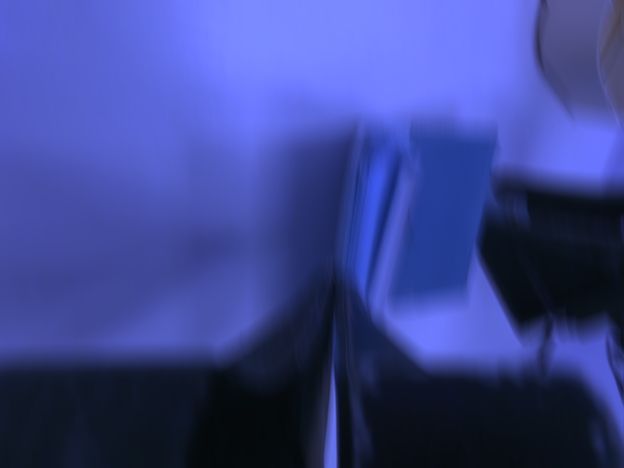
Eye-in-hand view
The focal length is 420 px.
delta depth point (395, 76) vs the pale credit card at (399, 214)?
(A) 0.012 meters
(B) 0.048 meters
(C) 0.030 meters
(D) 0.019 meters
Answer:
(B) 0.048 meters
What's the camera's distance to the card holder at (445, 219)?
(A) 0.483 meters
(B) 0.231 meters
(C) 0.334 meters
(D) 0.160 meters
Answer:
(B) 0.231 meters
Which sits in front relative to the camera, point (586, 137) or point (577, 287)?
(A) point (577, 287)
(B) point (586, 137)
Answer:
(A) point (577, 287)
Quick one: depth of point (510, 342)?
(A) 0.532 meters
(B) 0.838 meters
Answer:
(A) 0.532 meters
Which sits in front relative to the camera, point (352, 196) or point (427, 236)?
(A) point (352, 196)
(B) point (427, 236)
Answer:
(A) point (352, 196)
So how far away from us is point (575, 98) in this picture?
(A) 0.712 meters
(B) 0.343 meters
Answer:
(B) 0.343 meters
